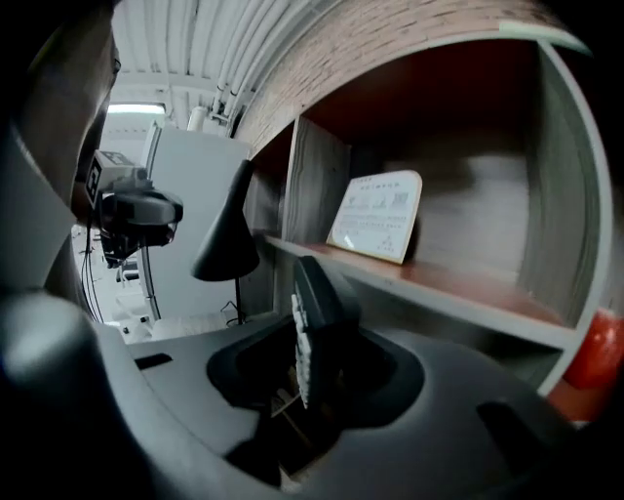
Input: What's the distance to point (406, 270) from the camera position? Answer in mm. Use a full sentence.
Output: From where the picture was taken, point (406, 270) is about 122 millimetres away.
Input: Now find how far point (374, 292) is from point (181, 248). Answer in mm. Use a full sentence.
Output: As the crow flies, point (181, 248) to point (374, 292) is 835 millimetres.
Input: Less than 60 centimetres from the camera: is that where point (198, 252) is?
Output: yes
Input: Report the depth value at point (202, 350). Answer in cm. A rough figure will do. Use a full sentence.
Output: In camera coordinates, point (202, 350) has a depth of 32 centimetres.
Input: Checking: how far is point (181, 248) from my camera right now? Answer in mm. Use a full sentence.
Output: In this image, the depth of point (181, 248) is roughly 574 millimetres.
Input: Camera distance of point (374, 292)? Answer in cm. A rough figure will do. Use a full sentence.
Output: The depth of point (374, 292) is 25 centimetres.
